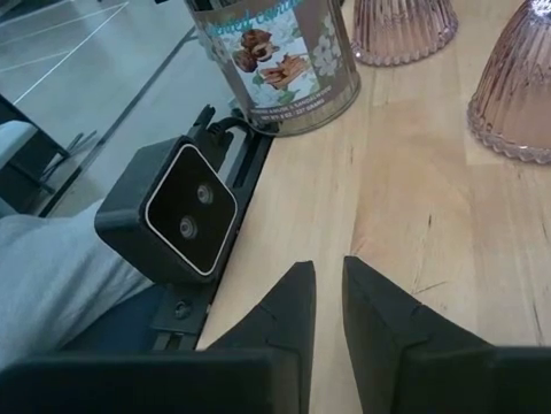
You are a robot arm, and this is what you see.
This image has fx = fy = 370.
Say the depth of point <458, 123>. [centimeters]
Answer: 17.8
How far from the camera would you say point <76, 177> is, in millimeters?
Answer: 1980
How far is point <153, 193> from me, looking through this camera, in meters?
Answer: 0.136
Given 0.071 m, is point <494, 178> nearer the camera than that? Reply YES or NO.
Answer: NO
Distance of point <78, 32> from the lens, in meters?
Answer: 3.952
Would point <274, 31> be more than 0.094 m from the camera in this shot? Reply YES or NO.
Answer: YES
